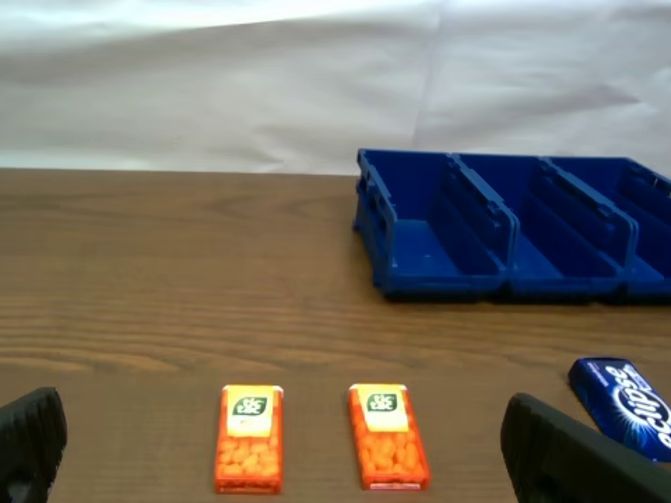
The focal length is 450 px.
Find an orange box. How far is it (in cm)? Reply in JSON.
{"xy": [393, 467], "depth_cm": 24.7}
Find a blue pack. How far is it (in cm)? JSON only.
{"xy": [636, 419], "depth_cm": 26.5}
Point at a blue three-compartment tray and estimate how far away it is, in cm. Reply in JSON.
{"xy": [481, 225], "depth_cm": 39.3}
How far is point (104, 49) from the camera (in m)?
0.520
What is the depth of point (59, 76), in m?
0.533
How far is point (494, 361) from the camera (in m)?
0.334
